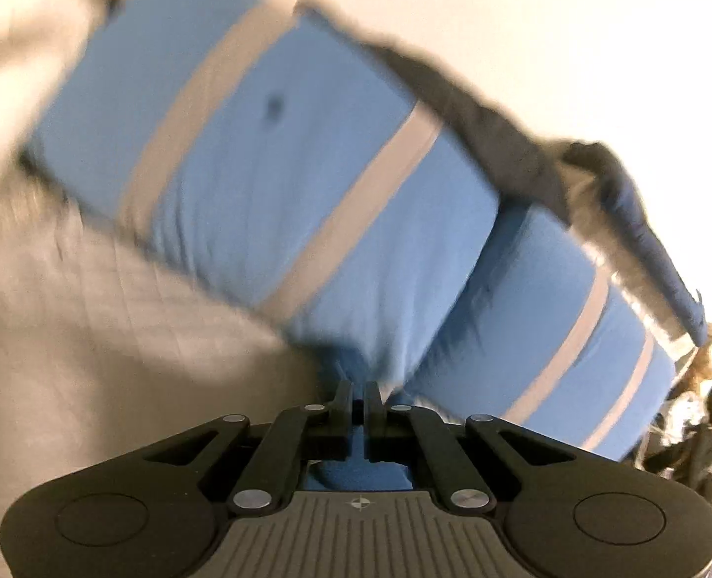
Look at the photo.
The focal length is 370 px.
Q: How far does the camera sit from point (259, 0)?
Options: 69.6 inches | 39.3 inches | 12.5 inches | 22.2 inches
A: 12.5 inches
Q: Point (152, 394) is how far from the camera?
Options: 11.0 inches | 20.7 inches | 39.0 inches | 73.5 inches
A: 11.0 inches
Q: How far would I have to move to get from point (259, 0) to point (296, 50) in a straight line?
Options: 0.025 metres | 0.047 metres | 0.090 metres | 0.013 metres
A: 0.090 metres
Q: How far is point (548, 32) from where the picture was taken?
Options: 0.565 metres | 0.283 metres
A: 0.565 metres
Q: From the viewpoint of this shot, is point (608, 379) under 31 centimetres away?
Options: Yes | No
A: No
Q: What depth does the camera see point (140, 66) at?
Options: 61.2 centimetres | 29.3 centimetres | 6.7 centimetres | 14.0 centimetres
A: 29.3 centimetres
